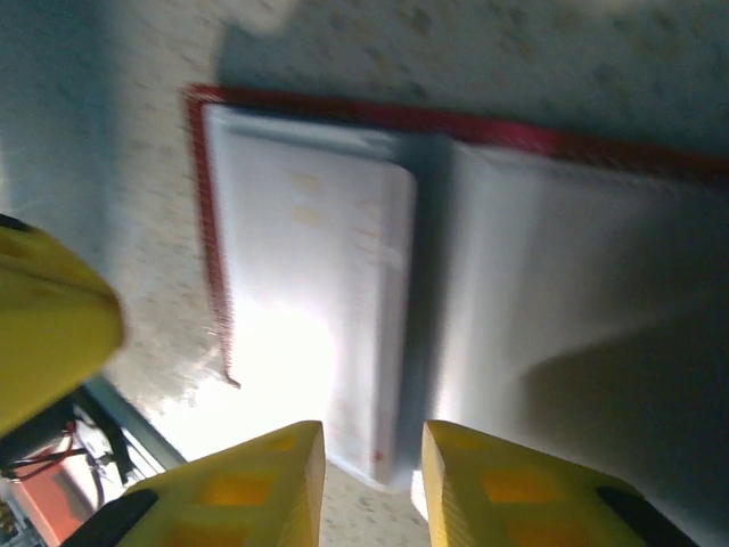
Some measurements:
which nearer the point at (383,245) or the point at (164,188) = the point at (383,245)
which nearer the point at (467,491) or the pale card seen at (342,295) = the point at (467,491)
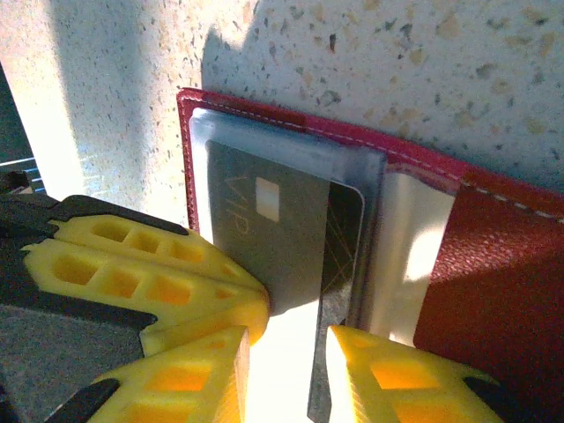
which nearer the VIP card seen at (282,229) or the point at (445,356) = the point at (445,356)
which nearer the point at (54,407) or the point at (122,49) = the point at (54,407)
